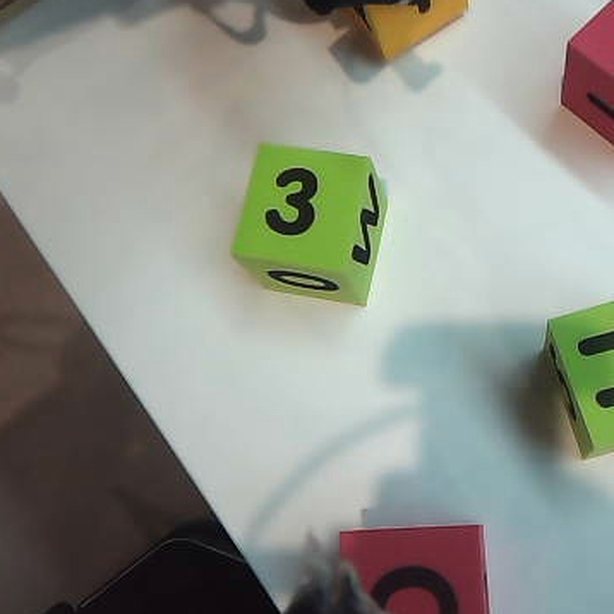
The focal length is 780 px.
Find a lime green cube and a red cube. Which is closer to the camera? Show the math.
Lime green cube: pixel (309, 235), depth: about 31.7 cm
Red cube: pixel (422, 573), depth: about 27.4 cm
Compare the depths: 27.4 < 31.7
Closer to the camera: red cube
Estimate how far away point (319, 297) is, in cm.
35.9
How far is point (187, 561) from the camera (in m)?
0.96
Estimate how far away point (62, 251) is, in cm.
38.6
